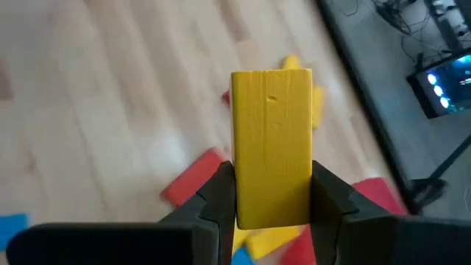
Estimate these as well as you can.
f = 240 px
From this photo, how wide is the yellow block seen at (272, 93)? [inches] Answer in JSON. -> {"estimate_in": 1.1}
Please, the length of the yellow block seen at (272, 93)? [inches] Answer in JSON. -> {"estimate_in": 2.3}
Which is closer: the red block seen at (195, 176), the blue block seen at (13, 223)? Answer in JSON. -> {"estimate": "blue block"}
